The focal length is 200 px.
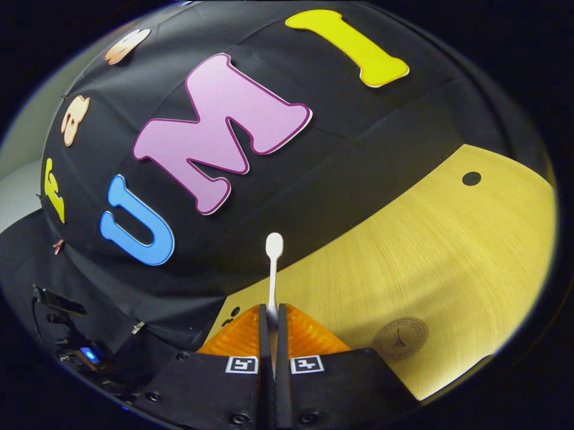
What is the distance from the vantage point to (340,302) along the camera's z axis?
348mm

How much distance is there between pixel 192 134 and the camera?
34.5cm

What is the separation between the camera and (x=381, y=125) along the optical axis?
1.171 ft

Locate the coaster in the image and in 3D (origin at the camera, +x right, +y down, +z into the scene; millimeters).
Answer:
(400,338), at (178, 203, 190)

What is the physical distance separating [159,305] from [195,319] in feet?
0.62

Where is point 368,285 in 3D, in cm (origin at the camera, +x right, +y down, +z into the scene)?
(16.6, 15.6, 33.4)

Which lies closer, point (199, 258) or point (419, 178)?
point (419, 178)

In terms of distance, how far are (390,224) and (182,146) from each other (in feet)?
1.72

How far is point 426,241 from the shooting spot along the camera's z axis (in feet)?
0.98

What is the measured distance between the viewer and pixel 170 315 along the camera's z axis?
2.225ft

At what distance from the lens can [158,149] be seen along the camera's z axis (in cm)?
35.1

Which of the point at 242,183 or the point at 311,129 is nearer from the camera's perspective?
the point at 311,129

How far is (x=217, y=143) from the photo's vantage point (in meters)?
0.36

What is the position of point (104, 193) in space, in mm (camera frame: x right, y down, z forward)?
(-556, -85, 388)

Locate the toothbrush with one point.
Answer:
(272, 263)

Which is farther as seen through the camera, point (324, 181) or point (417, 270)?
point (324, 181)

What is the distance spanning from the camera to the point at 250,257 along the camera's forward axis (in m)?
0.56

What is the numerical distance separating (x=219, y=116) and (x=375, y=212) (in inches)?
18.62

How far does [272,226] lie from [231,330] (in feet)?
1.33
